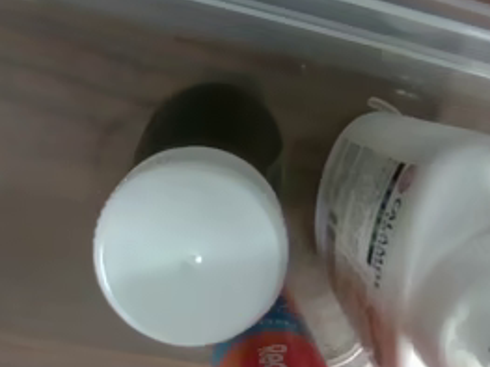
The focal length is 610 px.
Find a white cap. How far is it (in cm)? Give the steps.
Pixel: (189, 250)
Endpoints: (190, 148), (190, 345)
Size in pixels = 345 - 148 = 197 px
Real size ≈ 3.1 cm
Depth = focal length × real size / size in pixels = 610 × 3.1 / 197 = 9.6 cm
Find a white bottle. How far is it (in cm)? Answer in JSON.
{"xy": [429, 185], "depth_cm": 11.5}
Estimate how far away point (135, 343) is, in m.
0.219
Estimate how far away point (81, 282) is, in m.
0.210
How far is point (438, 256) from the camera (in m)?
0.109
